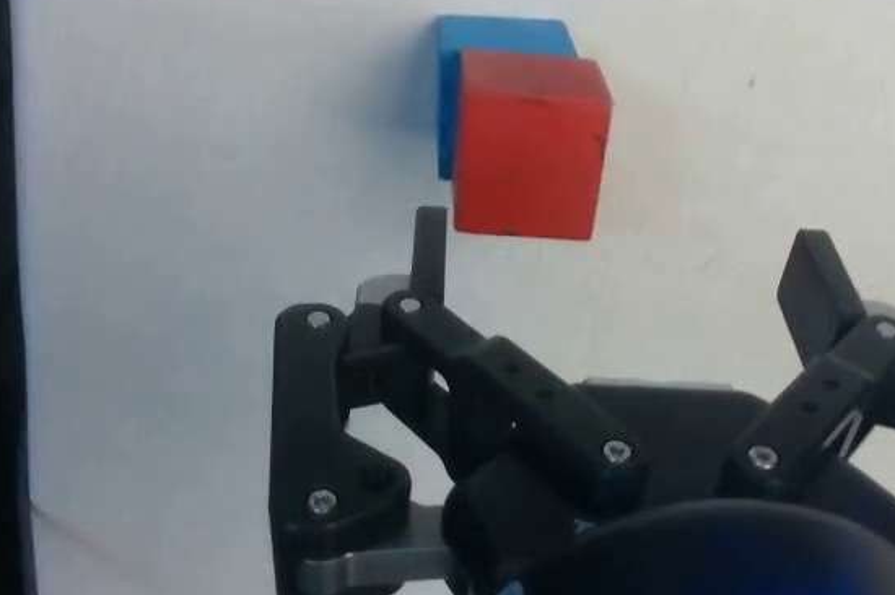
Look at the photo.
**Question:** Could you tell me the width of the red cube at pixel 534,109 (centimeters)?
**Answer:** 4.9 cm.

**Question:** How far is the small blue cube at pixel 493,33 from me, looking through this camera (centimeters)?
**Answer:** 37.9 cm.

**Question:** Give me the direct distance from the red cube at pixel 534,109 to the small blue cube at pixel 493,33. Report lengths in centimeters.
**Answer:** 7.8 cm.

